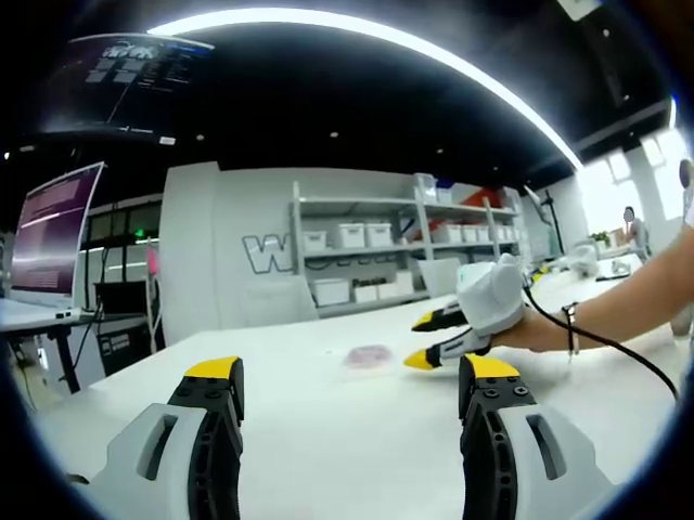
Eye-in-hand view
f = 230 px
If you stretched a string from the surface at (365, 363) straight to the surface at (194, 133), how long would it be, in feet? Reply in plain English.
About 9.6 ft apart.
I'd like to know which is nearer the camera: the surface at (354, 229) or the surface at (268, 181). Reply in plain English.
The surface at (354, 229), I think.
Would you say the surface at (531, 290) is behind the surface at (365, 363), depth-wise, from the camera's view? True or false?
True.
